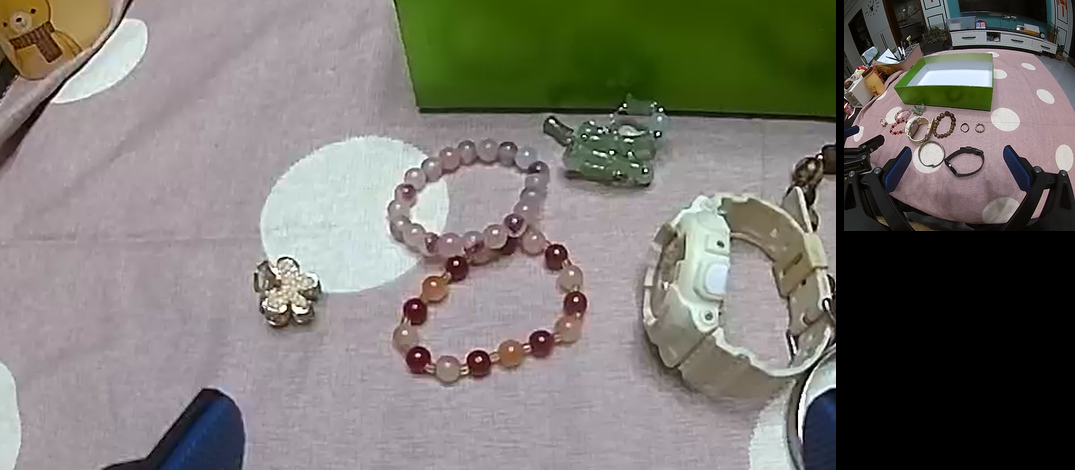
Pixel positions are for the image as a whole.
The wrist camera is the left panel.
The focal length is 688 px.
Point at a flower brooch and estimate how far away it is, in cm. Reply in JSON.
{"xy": [287, 289], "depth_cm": 21.7}
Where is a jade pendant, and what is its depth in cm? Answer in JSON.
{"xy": [616, 149], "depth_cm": 25.2}
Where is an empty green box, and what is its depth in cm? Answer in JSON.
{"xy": [733, 49], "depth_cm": 23.7}
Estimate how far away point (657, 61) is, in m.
0.246
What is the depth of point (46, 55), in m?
0.299
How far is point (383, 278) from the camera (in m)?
0.231
